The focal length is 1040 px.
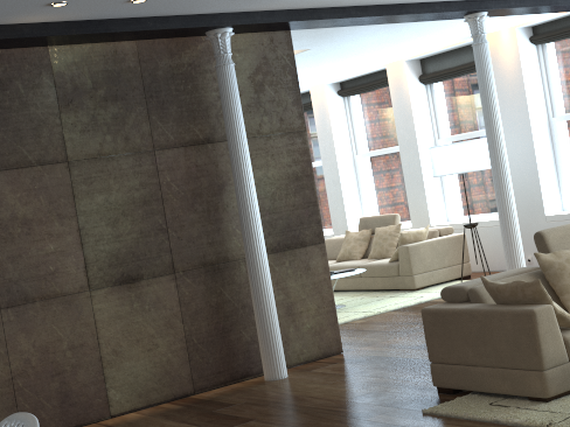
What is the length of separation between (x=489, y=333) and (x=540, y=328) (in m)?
0.38

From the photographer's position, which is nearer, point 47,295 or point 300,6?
point 47,295

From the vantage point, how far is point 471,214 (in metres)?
14.3

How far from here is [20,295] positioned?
298 inches

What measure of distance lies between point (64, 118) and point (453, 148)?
571 cm

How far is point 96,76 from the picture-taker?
8053mm

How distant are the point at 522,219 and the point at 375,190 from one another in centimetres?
321

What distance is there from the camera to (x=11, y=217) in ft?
24.9

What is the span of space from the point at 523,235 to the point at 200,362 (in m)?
6.09

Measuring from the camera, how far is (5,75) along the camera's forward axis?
7634 mm

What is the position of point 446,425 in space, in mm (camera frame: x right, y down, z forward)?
(953, 1252, 6165)

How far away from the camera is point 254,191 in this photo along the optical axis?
8455mm

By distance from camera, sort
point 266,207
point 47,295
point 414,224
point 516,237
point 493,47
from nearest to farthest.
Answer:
1. point 47,295
2. point 266,207
3. point 516,237
4. point 493,47
5. point 414,224

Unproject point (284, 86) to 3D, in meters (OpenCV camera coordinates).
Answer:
(-0.01, -1.11, 9.07)

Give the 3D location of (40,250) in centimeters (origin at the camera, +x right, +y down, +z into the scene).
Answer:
(-183, 28, 769)

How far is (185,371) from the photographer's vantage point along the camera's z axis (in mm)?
8317

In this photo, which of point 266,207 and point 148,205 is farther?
point 266,207

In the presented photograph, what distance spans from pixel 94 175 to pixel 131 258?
72 centimetres

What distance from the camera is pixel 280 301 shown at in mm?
8890

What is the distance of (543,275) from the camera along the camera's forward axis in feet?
23.6

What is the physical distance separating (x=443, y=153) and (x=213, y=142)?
4462mm

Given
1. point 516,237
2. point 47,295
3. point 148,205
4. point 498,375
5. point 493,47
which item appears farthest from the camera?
point 493,47

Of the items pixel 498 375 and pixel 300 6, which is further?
pixel 300 6
